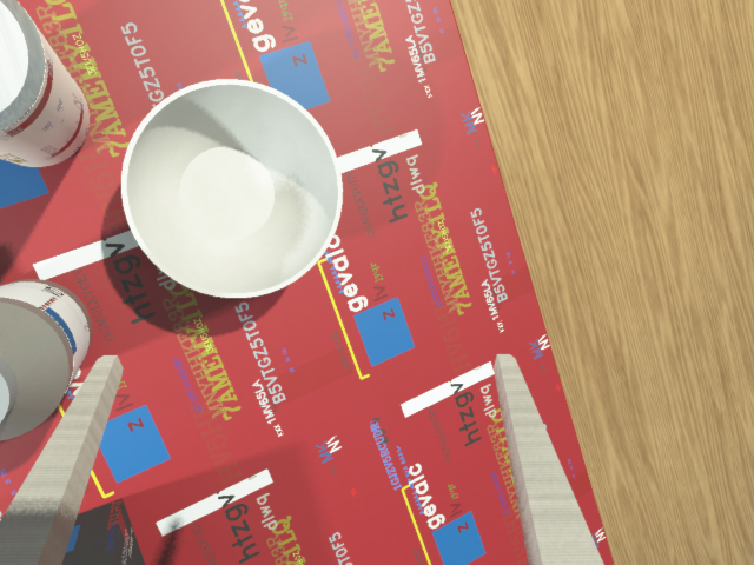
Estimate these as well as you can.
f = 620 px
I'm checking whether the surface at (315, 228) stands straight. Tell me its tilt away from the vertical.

19 degrees

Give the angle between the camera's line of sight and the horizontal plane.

70 degrees

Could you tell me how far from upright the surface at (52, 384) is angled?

32 degrees

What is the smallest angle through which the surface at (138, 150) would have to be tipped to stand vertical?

11 degrees

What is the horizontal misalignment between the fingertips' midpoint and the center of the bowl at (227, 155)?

1.6 inches

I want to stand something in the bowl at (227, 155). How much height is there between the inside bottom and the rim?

2.0 inches

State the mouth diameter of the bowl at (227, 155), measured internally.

3.9 inches

